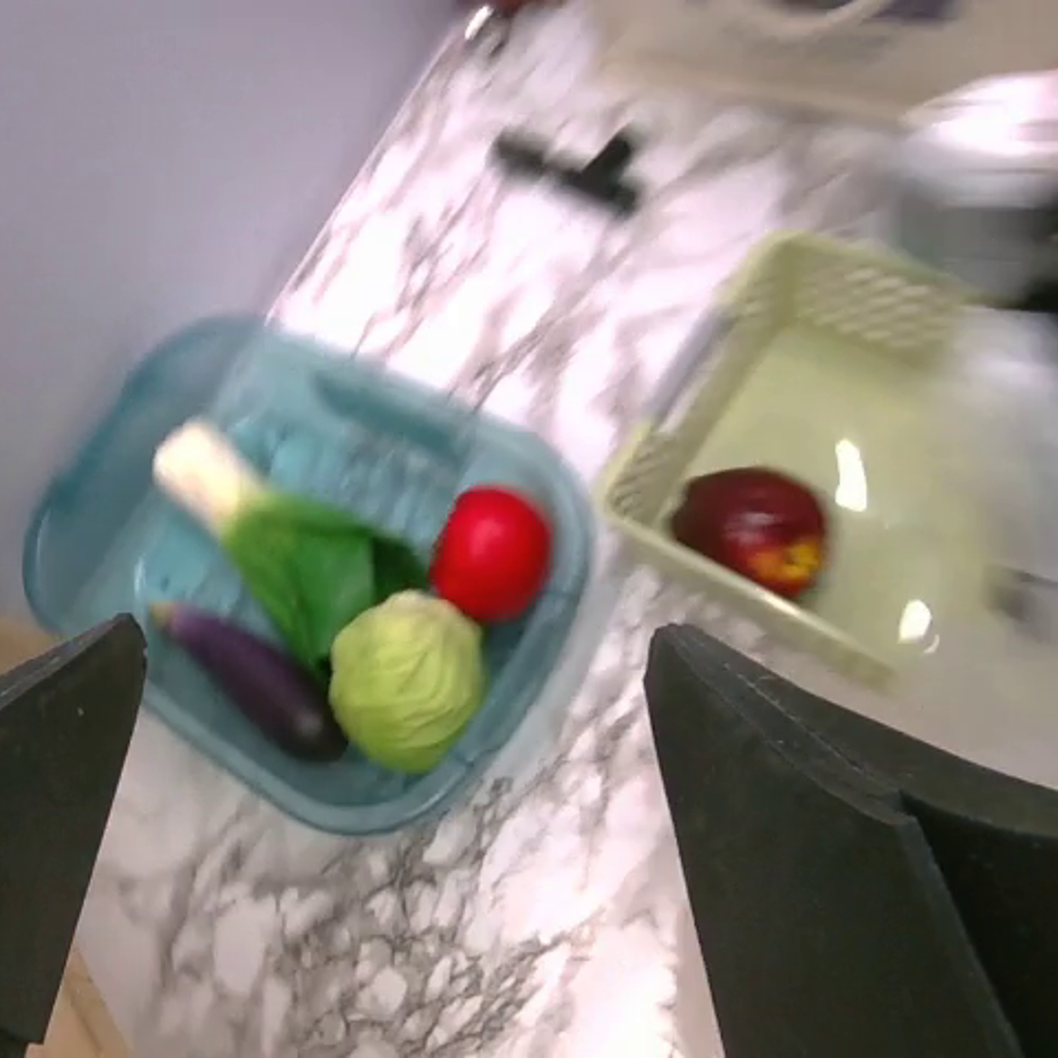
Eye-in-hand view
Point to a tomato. column 490, row 552
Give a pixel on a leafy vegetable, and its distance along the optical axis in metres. column 276, row 541, 0.541 m
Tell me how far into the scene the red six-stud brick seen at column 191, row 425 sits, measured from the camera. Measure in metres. I don't see the red six-stud brick anywhere in the frame.
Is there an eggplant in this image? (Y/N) Y
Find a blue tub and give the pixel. column 100, row 519
